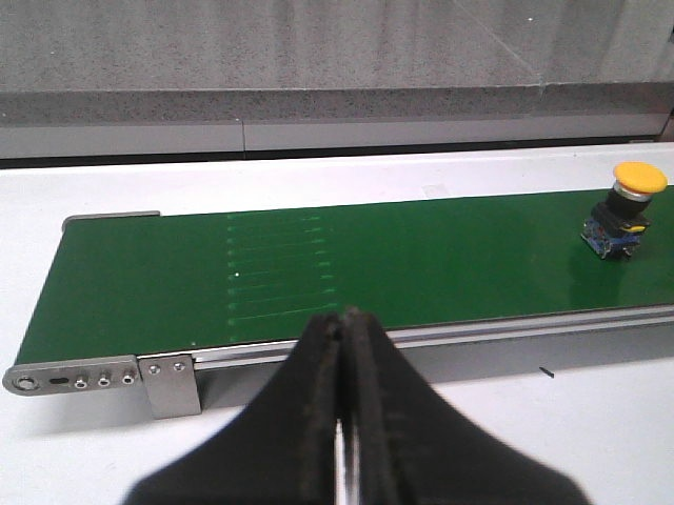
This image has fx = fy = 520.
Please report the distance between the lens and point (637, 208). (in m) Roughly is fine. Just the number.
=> 0.41
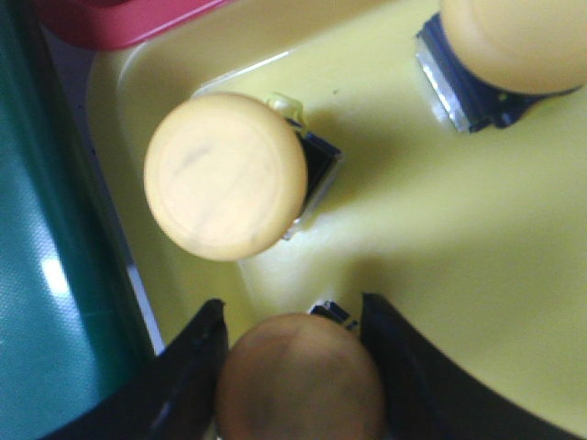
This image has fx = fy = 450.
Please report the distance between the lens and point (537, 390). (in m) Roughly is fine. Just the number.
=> 0.17
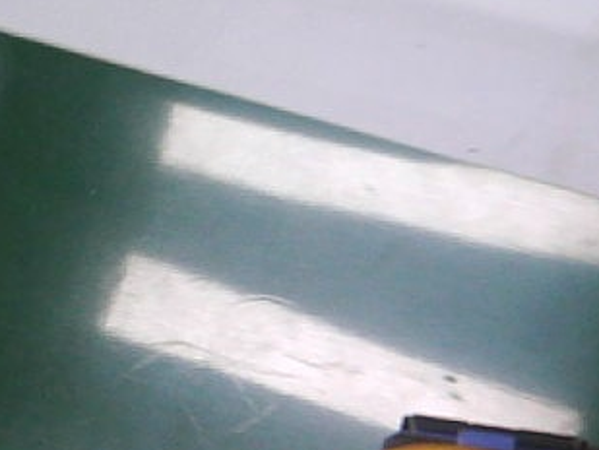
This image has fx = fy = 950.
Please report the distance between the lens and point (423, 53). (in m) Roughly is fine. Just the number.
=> 0.35
